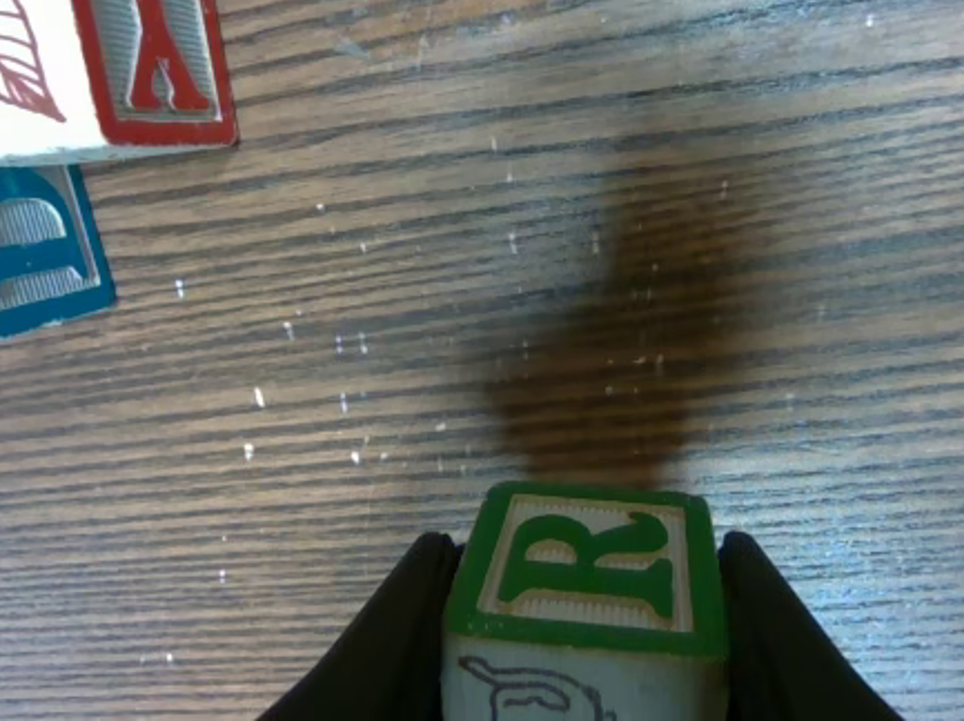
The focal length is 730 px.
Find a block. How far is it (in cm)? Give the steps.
Location: (586, 624)
Opposite edges: (448, 601), (720, 601)
Span in the image = 720 - 448 = 272 px
True span ~ 2.9 cm
Distance = focal length * true span / span in the image = 730 * 2.9 / 272 = 7.8 cm
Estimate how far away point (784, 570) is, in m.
0.12
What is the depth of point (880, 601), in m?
0.12
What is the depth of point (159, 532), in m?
0.14
